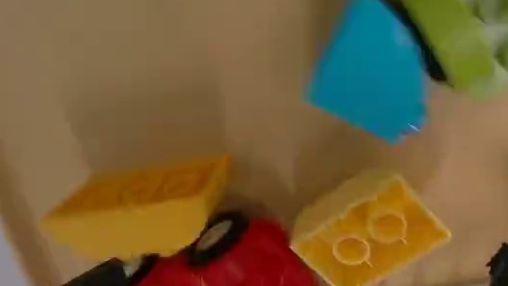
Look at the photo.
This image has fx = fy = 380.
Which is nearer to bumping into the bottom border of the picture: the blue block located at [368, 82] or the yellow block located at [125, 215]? The yellow block.
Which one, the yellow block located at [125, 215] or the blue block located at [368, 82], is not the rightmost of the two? The yellow block.
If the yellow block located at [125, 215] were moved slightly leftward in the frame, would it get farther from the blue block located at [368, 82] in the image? Yes.
